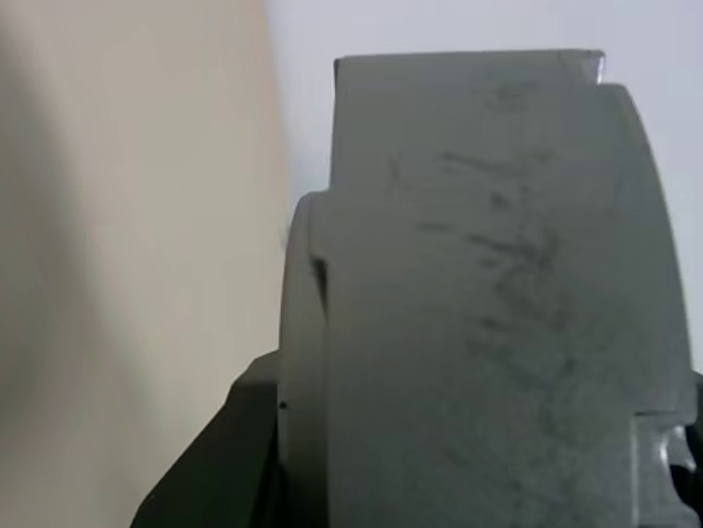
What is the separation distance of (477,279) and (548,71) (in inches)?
1.17

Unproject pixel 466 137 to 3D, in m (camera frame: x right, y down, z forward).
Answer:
(0.012, -0.013, 0.071)

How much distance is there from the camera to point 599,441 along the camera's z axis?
0.056 metres

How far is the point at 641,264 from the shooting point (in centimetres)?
6.1

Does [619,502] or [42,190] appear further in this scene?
[42,190]

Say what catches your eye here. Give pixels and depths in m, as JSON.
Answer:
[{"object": "grey disc", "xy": [495, 390], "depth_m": 0.058}]

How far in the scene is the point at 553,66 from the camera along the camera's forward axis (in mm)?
76

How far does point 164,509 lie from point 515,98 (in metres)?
0.057

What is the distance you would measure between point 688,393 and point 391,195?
0.034 m

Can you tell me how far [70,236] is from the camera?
0.171 m

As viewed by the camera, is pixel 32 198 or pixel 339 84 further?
pixel 32 198

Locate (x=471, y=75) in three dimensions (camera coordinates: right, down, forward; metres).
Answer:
(0.014, -0.022, 0.077)

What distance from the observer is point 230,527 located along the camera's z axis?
2.37 inches

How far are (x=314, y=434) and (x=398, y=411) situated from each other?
0.012 meters

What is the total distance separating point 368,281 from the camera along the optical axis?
0.063m

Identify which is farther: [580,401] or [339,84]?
[339,84]

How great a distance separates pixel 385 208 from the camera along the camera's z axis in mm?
67

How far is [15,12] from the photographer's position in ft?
0.500
